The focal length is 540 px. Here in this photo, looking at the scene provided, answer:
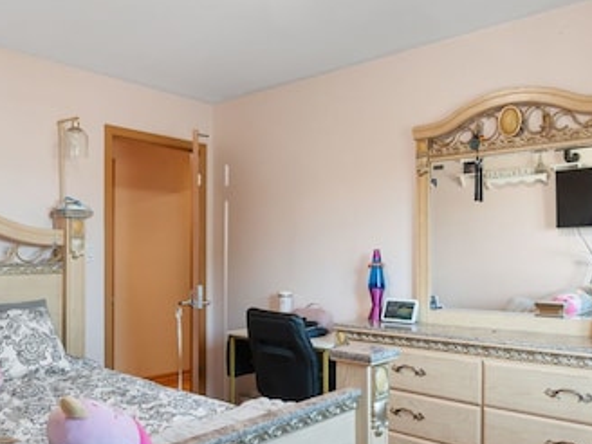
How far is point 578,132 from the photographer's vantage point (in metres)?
2.65

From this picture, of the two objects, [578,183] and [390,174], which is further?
[390,174]

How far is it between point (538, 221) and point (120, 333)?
343 centimetres

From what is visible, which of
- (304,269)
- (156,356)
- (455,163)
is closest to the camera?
(455,163)

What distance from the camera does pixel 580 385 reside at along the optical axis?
2.20m

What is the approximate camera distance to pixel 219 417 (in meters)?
1.62

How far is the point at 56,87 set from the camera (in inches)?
130

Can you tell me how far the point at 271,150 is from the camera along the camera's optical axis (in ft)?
12.8

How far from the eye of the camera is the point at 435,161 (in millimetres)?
3072

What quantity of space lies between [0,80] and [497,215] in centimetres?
283

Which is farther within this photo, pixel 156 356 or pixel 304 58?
pixel 156 356

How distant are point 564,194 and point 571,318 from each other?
595mm

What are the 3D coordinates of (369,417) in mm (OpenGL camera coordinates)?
(238, -648, -1752)

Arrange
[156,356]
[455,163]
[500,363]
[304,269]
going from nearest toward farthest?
[500,363], [455,163], [304,269], [156,356]

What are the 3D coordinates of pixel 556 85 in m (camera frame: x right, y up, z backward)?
(1.26, 0.65, -2.75)

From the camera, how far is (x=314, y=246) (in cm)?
361

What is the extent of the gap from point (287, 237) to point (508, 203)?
1.49 meters

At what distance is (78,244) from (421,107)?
2184 millimetres

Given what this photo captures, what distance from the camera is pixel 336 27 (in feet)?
9.54

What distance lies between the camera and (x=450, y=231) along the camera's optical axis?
300cm

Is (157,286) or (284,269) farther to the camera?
(157,286)

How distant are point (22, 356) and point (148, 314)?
2.33 meters

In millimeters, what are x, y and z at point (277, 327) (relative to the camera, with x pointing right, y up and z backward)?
(-96, -516, -2581)
